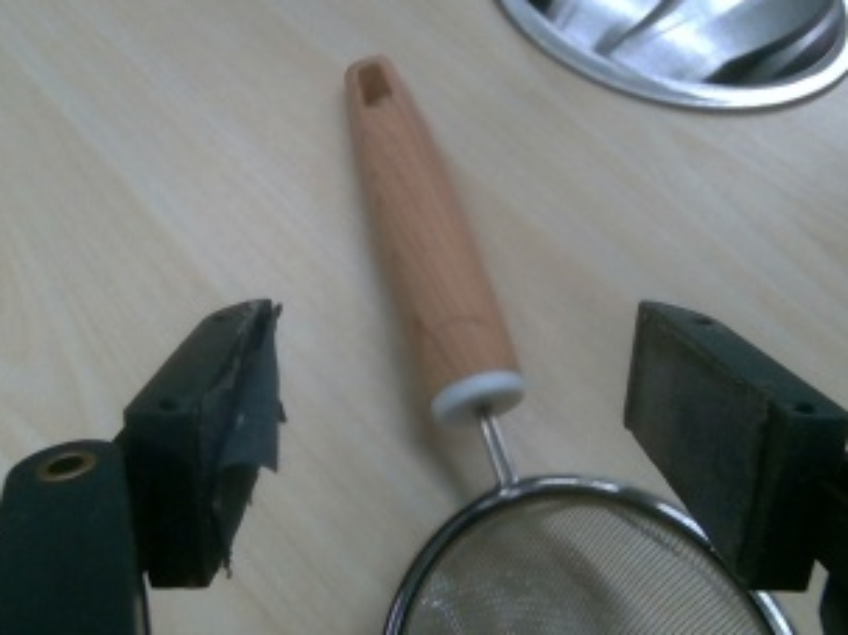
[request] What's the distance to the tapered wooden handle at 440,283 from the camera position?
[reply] 139 millimeters
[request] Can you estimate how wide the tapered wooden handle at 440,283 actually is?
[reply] 22 millimeters
